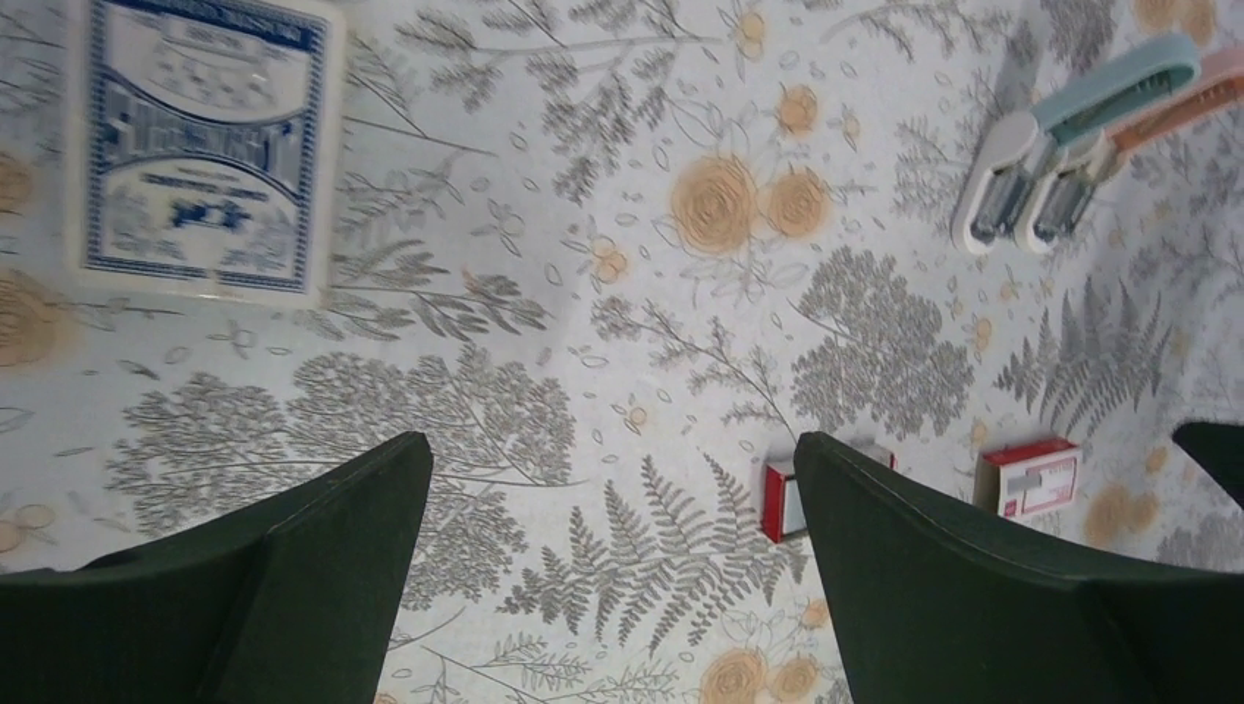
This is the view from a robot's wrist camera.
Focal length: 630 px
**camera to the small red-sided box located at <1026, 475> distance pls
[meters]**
0.352

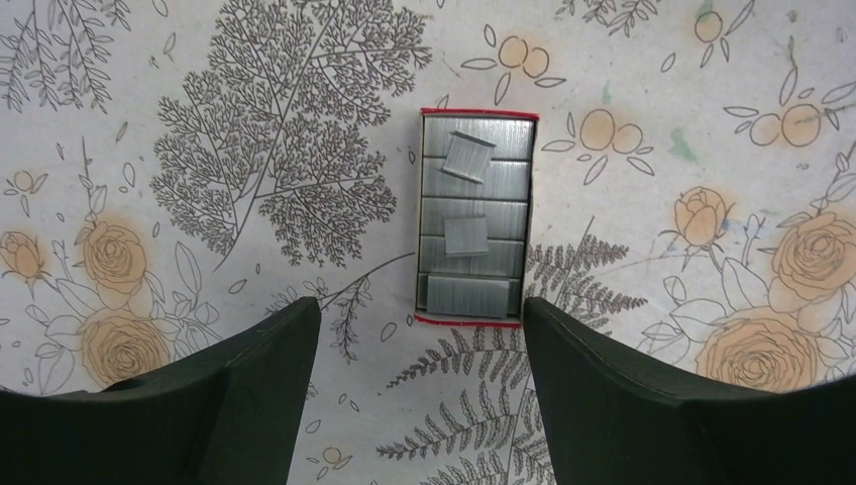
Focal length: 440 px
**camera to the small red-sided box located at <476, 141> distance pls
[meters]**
0.141

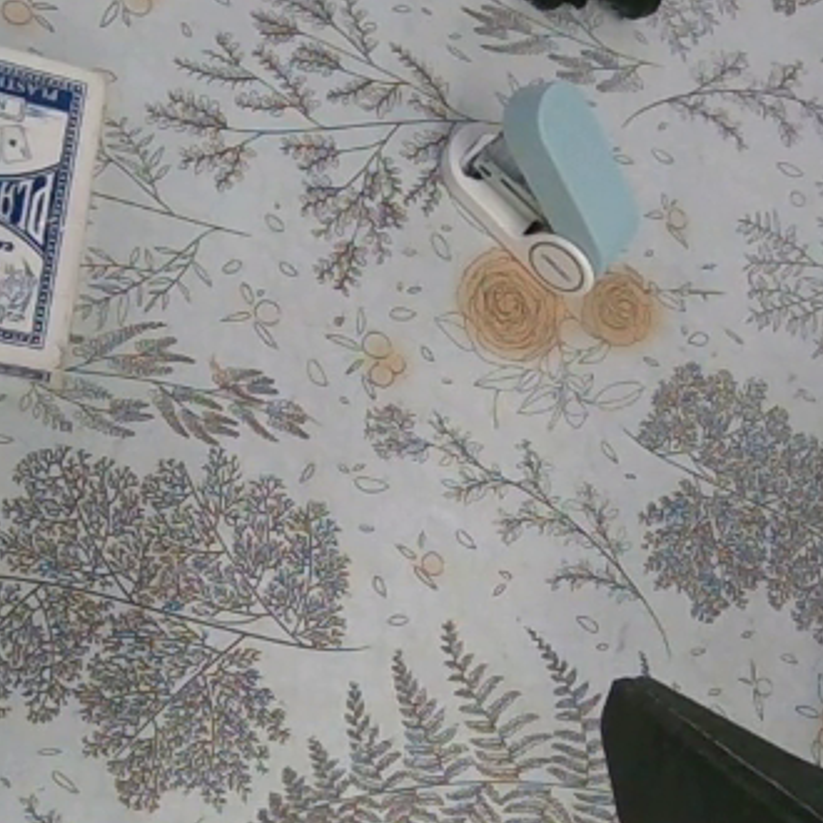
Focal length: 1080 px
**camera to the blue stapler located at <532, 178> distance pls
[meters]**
0.327

